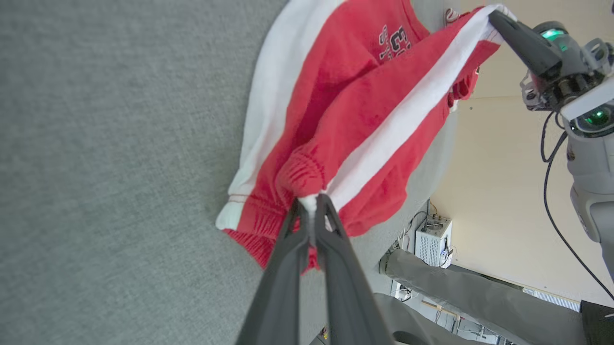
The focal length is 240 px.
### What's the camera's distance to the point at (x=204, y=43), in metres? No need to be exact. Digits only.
0.11

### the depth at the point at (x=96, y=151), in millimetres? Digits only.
89

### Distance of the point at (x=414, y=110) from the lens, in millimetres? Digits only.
156

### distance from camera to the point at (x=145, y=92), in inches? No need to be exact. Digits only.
4

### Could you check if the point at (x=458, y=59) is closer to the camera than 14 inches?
yes

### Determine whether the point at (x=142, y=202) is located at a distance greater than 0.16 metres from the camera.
no

